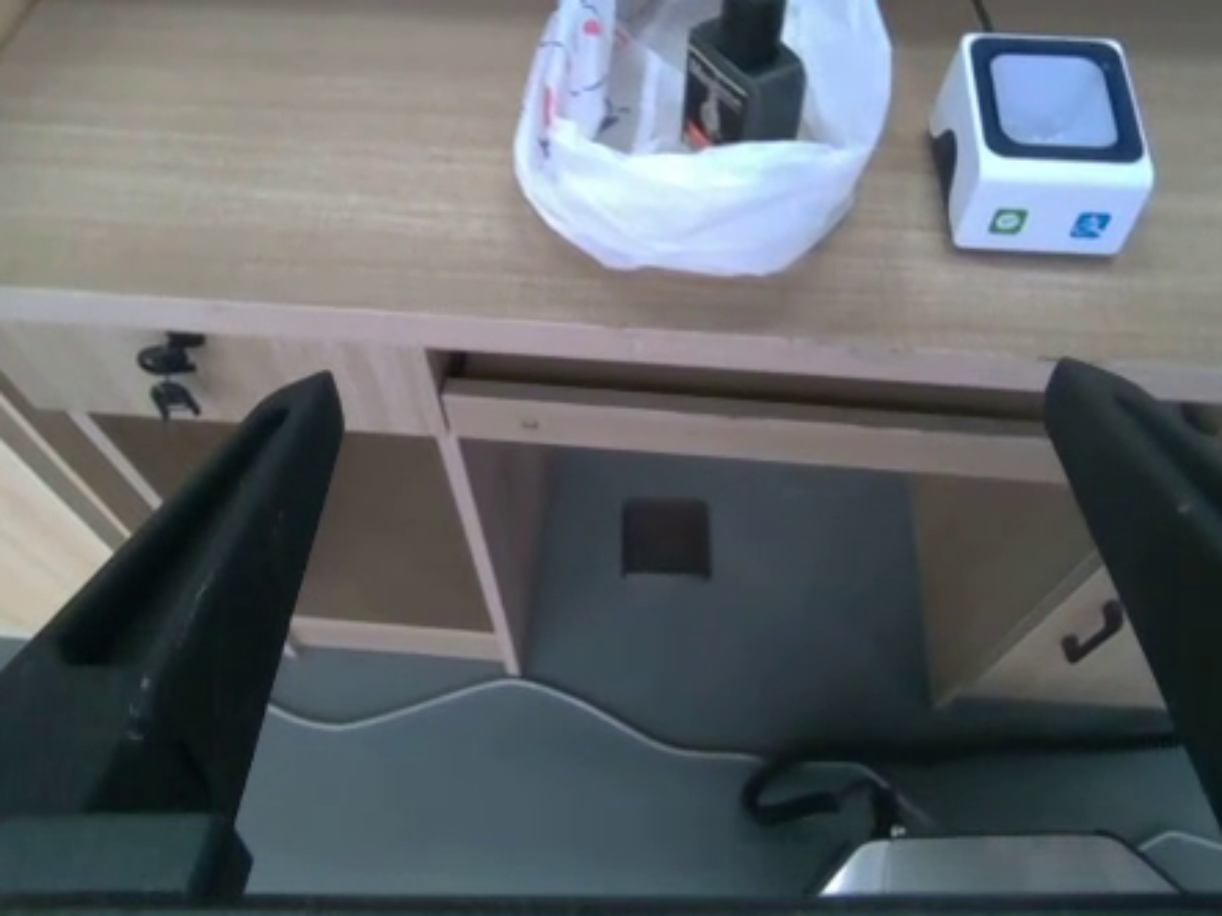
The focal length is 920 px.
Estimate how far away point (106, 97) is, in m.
0.56
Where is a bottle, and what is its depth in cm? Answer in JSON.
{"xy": [743, 70], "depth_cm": 43.9}
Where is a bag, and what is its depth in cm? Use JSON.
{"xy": [724, 211], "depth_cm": 42.3}
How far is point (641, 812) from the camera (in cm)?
98.2
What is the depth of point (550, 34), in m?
0.49
